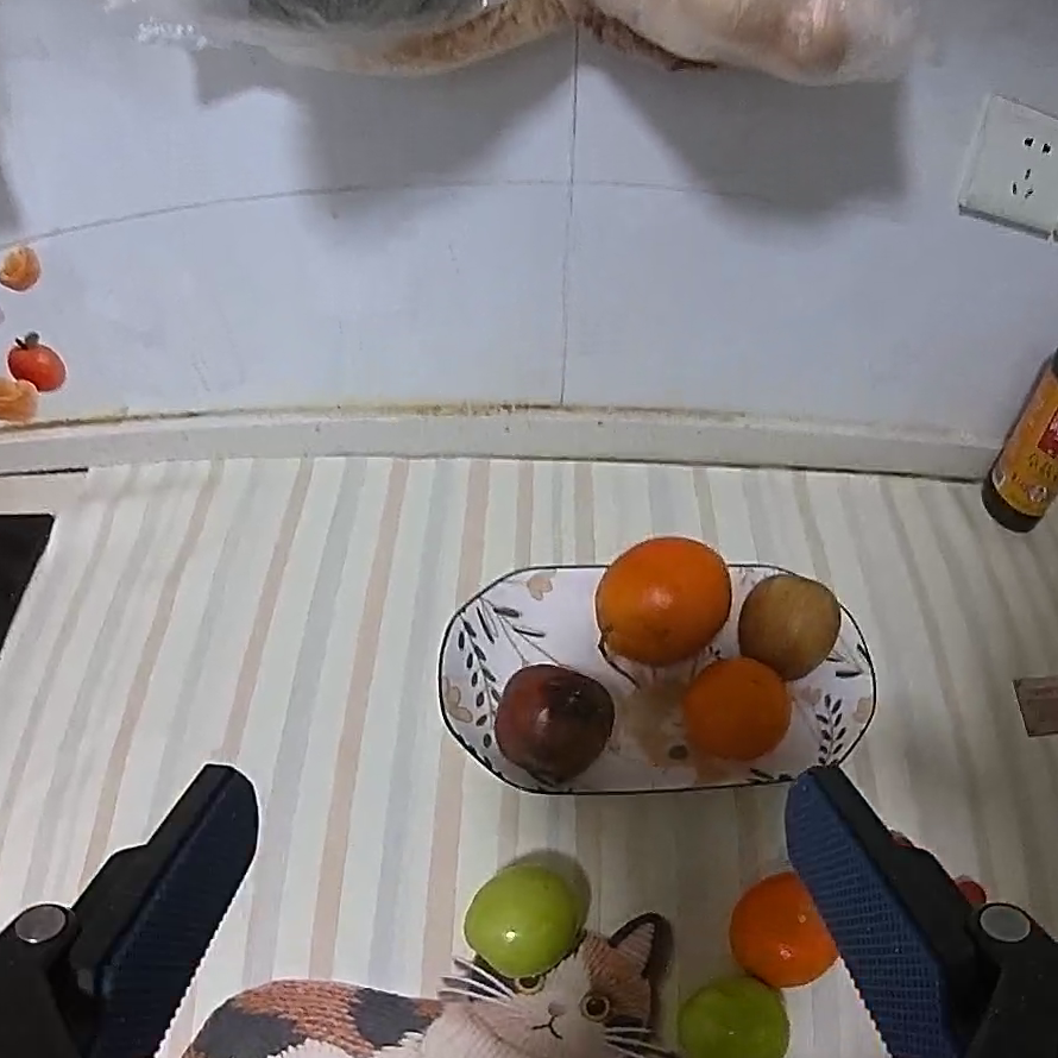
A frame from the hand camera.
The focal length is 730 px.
the dark red apple at (553, 722) width, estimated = 0.063 meters
the pale apple at (788, 623) / the oval leaf-patterned plate at (464, 665) distance = 0.201 meters
lens-to-oval leaf-patterned plate distance = 0.452 meters
